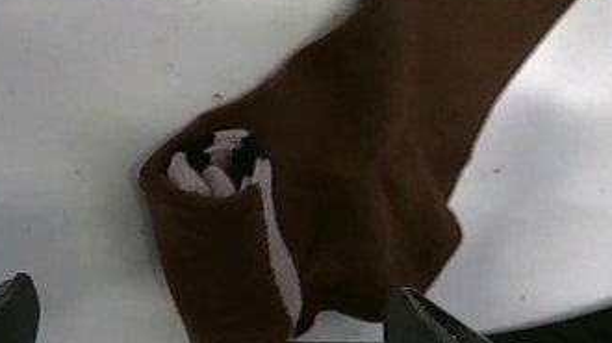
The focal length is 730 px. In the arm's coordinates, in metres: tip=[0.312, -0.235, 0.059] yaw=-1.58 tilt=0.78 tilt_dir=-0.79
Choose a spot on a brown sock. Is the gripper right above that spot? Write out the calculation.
Brown sock: pixel (297, 201)
Spot straight below the gripper: (110, 228)
Offset right in the image ≈ 0.054 m
Offset up in the image ≈ -0.001 m
Image right, in the arm's axes = (cos(yaw), sin(yaw)) = (cos(-1.58), sin(-1.58)) = (-0.009, -1.000)
Image up, in the arm's axes = (-sin(yaw), cos(yaw)) = (1.000, -0.009)
Move = offset right × image right + offset up × image up = 0.054 × (-0.009, -1.000) + (-0.001) × (1.000, -0.009) = (-0.001, -0.054) m
New position = tip + move = (0.312, -0.235) + (-0.001, -0.054) = (0.311, -0.289) m
Length of the move = √((-0.001)² + (-0.054)²) = 0.054 m
Lined up (within 0.02 m)? 0.054 ≥ 0.02, so no
